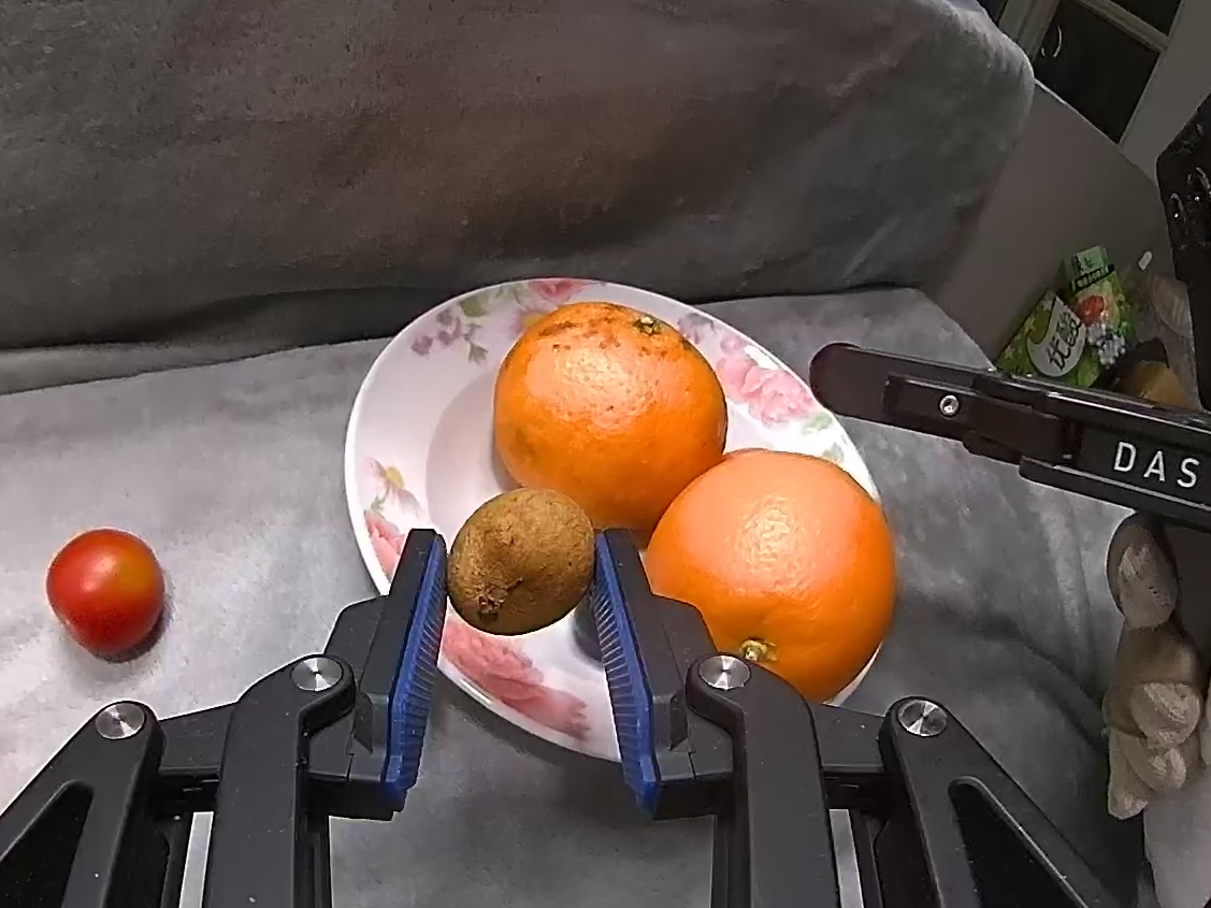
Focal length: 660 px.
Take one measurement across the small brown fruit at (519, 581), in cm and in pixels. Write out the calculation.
True size ≈ 2.8 cm
Edges: (515, 636), (527, 489)
Apparent size = √((527 - 515)² + (636 - 489)²) = 147 px
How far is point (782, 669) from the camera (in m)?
0.117
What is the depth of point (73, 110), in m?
0.139
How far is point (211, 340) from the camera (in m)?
0.226
